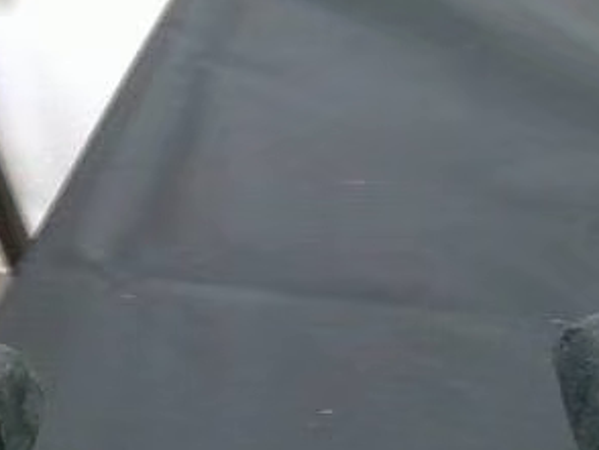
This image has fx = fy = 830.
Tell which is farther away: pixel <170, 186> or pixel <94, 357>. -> pixel <170, 186>
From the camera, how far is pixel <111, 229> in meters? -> around 0.213 m
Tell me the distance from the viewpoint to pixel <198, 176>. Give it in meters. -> around 0.231 m
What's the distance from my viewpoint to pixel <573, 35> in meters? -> around 0.285 m
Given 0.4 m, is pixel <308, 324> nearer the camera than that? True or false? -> true
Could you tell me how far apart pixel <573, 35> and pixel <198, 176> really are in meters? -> around 0.140 m
